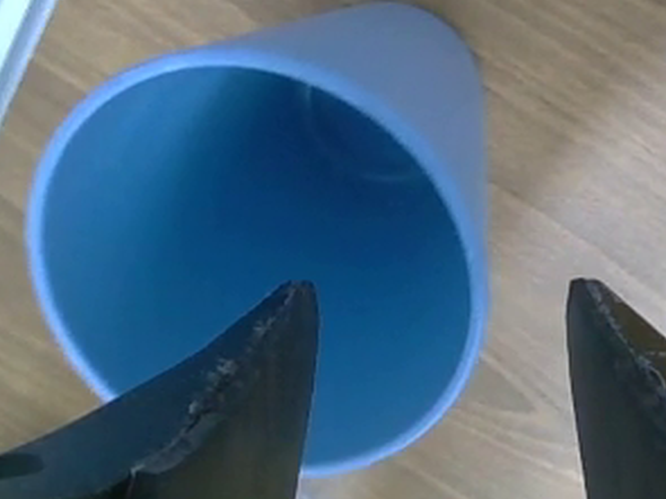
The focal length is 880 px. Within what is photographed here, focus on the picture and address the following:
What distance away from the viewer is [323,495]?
353 mm

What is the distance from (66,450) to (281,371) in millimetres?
43

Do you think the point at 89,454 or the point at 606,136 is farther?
the point at 606,136

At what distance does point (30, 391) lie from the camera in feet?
1.204

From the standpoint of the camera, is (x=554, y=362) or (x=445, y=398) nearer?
(x=445, y=398)

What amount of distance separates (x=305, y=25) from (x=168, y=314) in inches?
2.79

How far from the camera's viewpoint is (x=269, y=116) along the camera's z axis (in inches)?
10.50

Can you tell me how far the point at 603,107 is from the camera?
26.1cm

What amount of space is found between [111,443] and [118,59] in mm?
229

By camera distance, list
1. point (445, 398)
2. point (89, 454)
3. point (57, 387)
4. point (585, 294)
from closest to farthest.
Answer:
point (89, 454)
point (585, 294)
point (445, 398)
point (57, 387)

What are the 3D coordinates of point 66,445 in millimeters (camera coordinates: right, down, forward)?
(-25, 18, 87)

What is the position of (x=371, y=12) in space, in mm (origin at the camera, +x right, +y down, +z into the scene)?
(11, -64, 237)

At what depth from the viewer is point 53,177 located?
16.7 cm

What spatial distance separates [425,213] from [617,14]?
0.270ft

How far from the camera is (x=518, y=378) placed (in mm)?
309

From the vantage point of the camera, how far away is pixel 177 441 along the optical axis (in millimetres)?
87

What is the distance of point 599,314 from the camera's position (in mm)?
121

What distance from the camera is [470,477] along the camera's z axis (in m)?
0.332

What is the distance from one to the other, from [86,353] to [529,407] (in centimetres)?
17.9

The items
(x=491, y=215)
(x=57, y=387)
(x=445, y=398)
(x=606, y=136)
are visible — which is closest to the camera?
(x=445, y=398)

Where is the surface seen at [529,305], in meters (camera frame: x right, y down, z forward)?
(0.067, 0.019, 0.296)

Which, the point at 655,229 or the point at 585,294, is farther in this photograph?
the point at 655,229

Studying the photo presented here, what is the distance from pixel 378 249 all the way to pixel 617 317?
0.434ft
